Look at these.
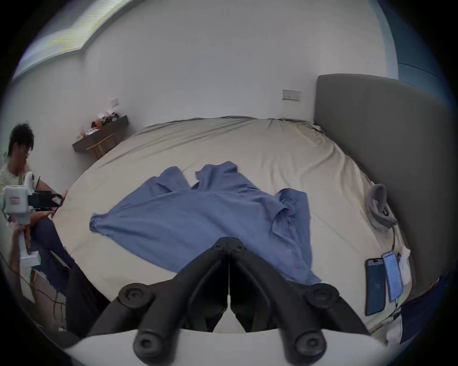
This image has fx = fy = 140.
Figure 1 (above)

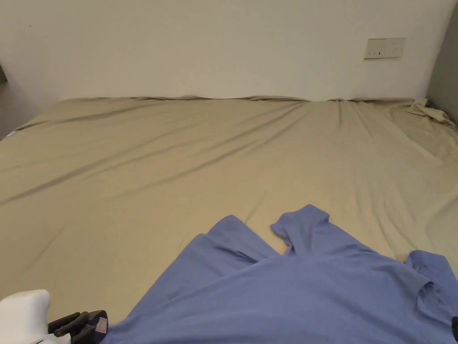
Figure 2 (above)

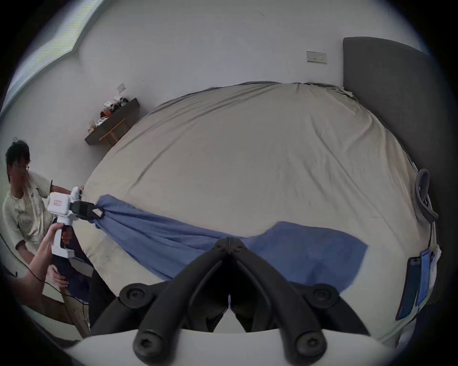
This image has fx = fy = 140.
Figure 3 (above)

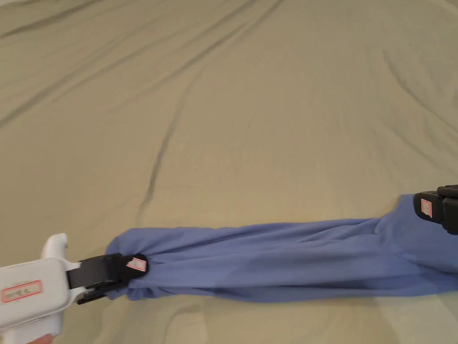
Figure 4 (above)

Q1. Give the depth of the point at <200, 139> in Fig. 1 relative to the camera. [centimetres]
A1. Its depth is about 82.2cm.

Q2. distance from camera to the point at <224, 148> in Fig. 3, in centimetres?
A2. 43.1cm from the camera.

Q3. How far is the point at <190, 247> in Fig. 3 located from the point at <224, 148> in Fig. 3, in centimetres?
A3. Approximately 31.4cm.

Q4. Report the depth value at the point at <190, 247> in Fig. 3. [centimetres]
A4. 23.5cm, roughly.

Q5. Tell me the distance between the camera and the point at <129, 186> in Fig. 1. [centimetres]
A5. The point at <129, 186> in Fig. 1 sits about 50.2cm away.

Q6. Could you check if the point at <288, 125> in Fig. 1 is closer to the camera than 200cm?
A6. yep

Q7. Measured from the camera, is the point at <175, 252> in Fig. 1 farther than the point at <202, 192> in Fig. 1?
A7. nope

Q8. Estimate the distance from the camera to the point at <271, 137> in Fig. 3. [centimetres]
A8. Its depth is about 41.9cm.

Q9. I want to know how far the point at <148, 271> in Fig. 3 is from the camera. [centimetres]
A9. Estimated at 22.7cm.

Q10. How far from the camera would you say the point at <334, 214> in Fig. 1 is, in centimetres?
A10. It's roughly 32.4cm from the lens.

